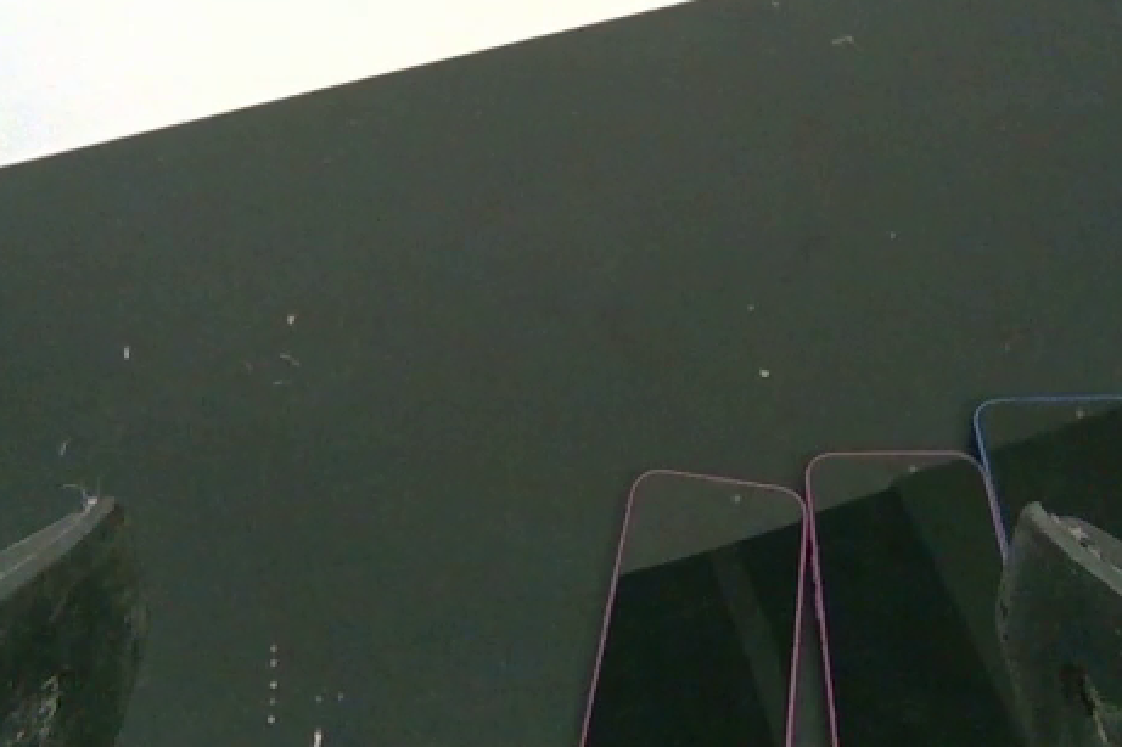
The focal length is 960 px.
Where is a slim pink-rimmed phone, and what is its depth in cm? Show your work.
Location: (689, 711)
Edge pixels: (600, 640), (797, 656)
Size in pixels = sqrt((797 - 600)**2 + (656 - 640)**2) = 198 px
Real size ~ 7.3 cm
Depth = focal length * real size / size in pixels = 960 * 7.3 / 198 = 35.4 cm
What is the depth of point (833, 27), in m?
0.596
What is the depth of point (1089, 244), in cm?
46.2
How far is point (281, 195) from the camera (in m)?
0.550
